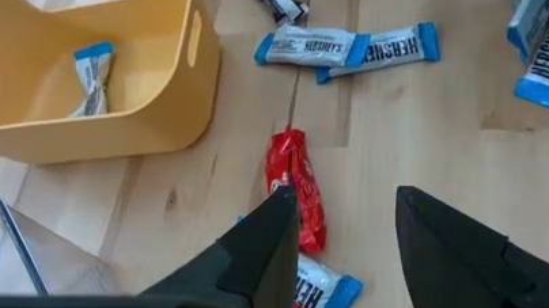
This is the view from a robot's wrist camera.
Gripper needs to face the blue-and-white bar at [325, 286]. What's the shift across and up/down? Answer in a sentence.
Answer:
Depth aside, aligning with the blue-and-white bar at [325, 286] needs a move of 0.1 centimetres left and 11.8 centimetres down.
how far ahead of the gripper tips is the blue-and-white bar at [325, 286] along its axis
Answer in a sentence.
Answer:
To be level with the blue-and-white bar at [325, 286], the gripper must still advance 11.1 centimetres.
